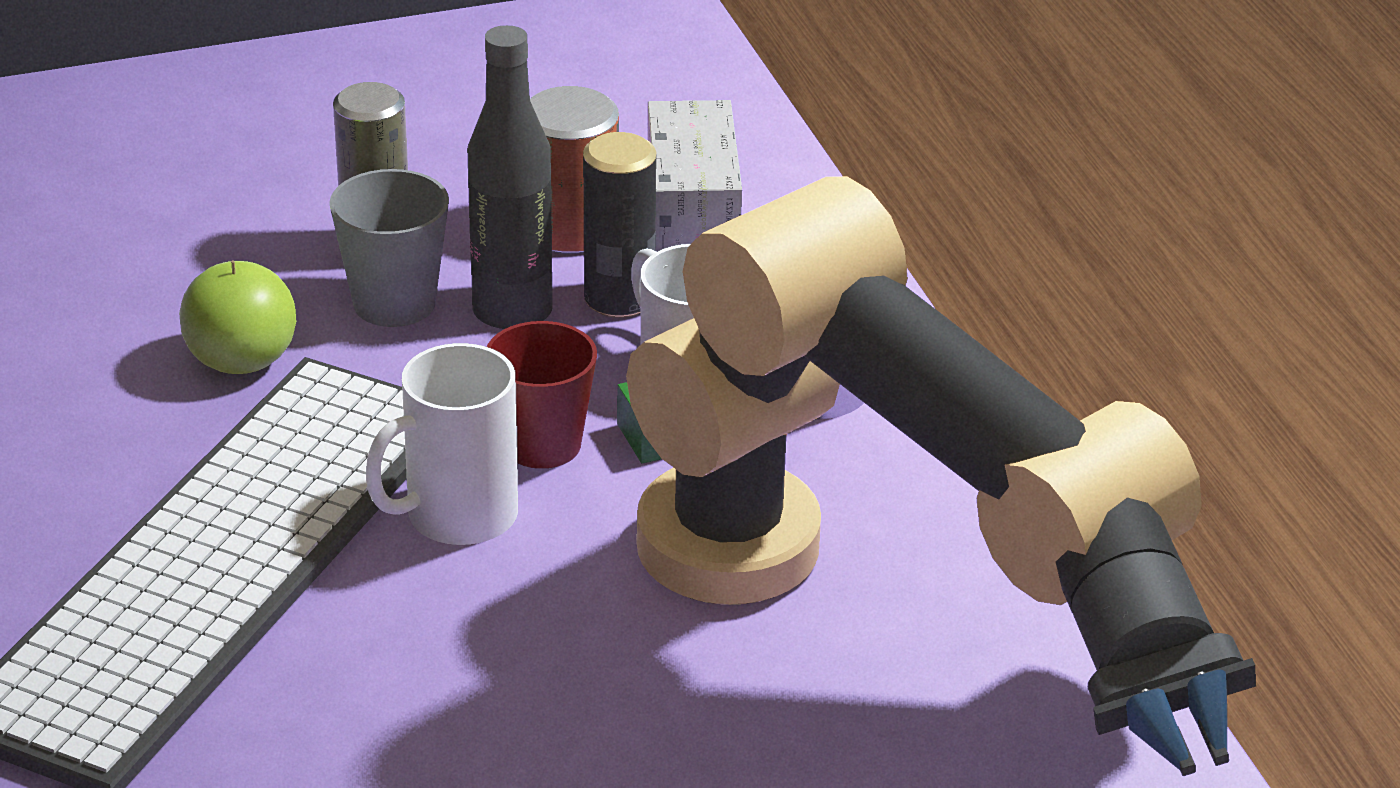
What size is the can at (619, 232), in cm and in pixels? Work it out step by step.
Actual size ≈ 14.0 cm
Endpoints: (619, 132), (619, 317)
Size in the image = 317 − 132 = 185 px
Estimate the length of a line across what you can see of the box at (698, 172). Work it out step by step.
Actual size ≈ 6.4 cm
Endpoints: (656, 176), (739, 170)
Size in the image = √((739 − 656)² + (176 − 170)²) = 83 px
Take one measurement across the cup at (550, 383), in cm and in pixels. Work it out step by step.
Actual size ≈ 9.9 cm
Endpoints: (535, 321), (570, 459)
Size in the image = √((570 − 535)² + (459 − 321)²) = 142 px
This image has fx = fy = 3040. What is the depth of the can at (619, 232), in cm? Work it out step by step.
Depth = focal length × actual size ÷ size in the image = 3040 × 14.0 ÷ 185 = 230.1 cm
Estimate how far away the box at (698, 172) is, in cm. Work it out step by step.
Depth = focal length × actual size ÷ size in the image = 3040 × 6.4 ÷ 83 = 234.4 cm
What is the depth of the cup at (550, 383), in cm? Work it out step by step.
Depth = focal length × actual size ÷ size in the image = 3040 × 9.9 ÷ 142 = 211.9 cm
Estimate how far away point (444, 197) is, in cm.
222.2
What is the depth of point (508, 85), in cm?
213.9
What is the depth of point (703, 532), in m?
1.996
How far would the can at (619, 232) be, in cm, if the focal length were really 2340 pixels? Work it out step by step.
Depth = focal length × actual size ÷ size in the image = 2340 × 14.0 ÷ 185 = 177.1 cm
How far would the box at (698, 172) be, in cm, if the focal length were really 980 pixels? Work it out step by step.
Depth = focal length × actual size ÷ size in the image = 980 × 6.4 ÷ 83 = 75.6 cm
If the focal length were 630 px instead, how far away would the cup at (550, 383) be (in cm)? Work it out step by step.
Depth = focal length × actual size ÷ size in the image = 630 × 9.9 ÷ 142 = 43.9 cm
